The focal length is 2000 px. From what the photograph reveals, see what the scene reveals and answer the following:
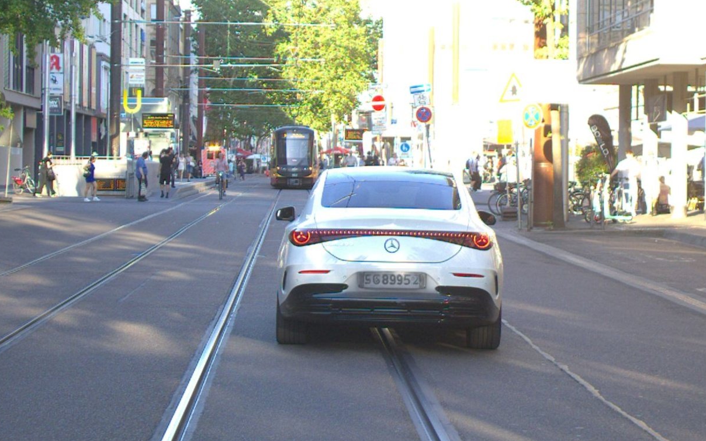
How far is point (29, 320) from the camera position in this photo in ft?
60.6

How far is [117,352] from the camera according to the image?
1558 cm

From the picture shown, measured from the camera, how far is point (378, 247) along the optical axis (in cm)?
1506

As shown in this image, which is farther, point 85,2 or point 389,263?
point 85,2

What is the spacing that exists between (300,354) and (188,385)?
7.33ft

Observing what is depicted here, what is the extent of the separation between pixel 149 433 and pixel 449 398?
2.48m

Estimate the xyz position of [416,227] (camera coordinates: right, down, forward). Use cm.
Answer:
(48, 5, 1515)

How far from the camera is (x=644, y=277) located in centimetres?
2837

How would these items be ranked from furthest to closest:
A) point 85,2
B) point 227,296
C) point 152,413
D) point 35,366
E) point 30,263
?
1. point 85,2
2. point 30,263
3. point 227,296
4. point 35,366
5. point 152,413

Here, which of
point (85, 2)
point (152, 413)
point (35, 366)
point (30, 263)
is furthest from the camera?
point (85, 2)

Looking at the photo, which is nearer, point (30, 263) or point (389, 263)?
point (389, 263)

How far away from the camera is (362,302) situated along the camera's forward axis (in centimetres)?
1500

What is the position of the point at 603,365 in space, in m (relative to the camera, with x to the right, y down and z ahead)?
(1.94, 1.12, 15.53)

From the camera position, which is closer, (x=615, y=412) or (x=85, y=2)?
(x=615, y=412)

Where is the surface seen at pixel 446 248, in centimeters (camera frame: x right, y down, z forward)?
(70, 21, 1508)

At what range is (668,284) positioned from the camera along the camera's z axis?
87.9 ft

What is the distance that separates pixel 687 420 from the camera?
12327 mm

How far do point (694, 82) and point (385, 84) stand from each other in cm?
2016

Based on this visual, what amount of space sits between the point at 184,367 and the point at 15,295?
7.68 meters

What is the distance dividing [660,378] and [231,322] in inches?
215

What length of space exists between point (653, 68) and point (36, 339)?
37.1m

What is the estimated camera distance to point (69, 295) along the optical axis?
22.0 metres

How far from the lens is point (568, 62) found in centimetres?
4513
